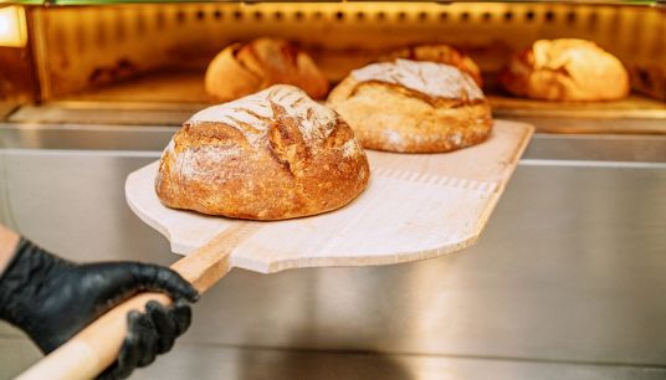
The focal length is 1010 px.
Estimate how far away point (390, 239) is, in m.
1.103
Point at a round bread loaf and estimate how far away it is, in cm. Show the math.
Position in the image: (262, 159)
Endpoints: (160, 167), (364, 154)
Apparent size = sqrt((364 - 160)**2 + (167 - 154)**2) = 204 px
Real size ~ 24.0 cm
Distance from the camera = focal length * real size / apparent size = 1010 * 24.0 / 204 = 118.8 cm
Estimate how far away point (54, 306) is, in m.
1.032
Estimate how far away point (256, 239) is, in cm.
111.6
